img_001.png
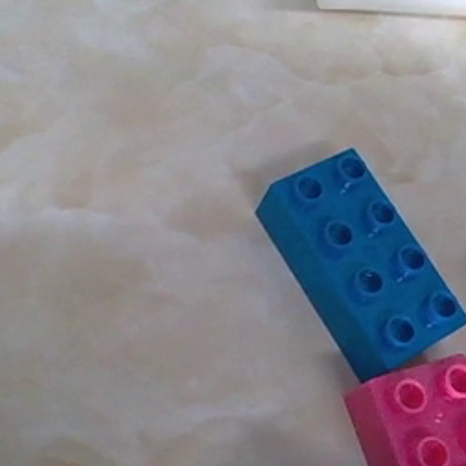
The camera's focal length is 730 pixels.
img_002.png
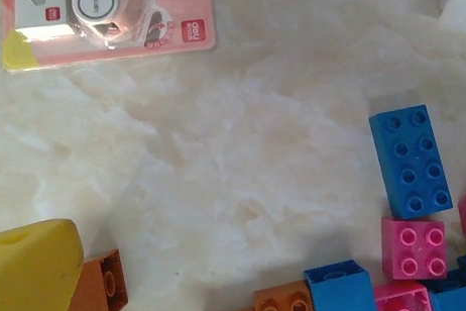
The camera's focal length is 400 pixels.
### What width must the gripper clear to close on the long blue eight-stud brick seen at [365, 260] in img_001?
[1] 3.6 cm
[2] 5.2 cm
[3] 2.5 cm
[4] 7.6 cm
1

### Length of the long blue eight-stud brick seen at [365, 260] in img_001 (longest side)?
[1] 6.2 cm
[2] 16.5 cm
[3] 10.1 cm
1

